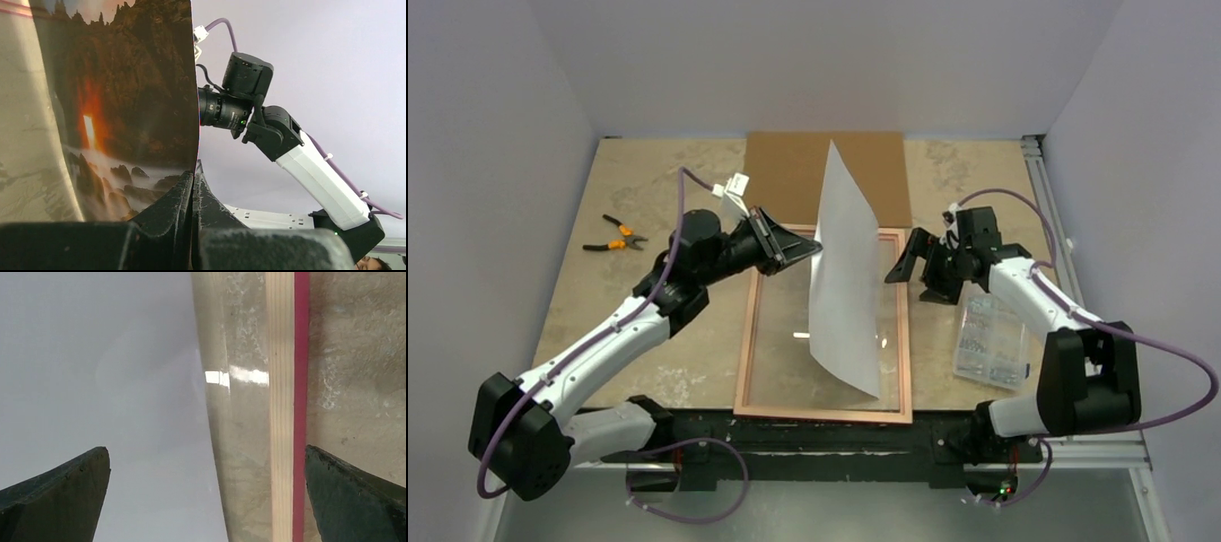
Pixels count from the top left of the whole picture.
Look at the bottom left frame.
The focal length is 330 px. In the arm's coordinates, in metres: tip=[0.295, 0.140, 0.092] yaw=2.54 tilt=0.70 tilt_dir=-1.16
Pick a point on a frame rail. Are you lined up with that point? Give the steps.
Frame rail: pixel (281, 361)
Where the gripper would land if it went straight down: (276, 396)
Gap right in the image ≈ 0.001 m
Gap up in the image ≈ 0.023 m
Image right, in the arm's axes = (cos(yaw), sin(yaw)) = (cos(2.54), sin(2.54)) = (-0.824, 0.566)
Image up, in the arm's axes = (-sin(yaw), cos(yaw)) = (-0.566, -0.824)
Move = gap right × image right + gap up × image up = 0.001 × (-0.824, 0.566) + 0.023 × (-0.566, -0.824) = (-0.014, -0.018) m
Target = tip + move = (0.295, 0.140) + (-0.014, -0.018) = (0.281, 0.122) m
Length of the move = √((-0.014)² + (-0.018)²) = 0.023 m
Lined up (within 0.02 m)? 0.023 ≥ 0.02, so no
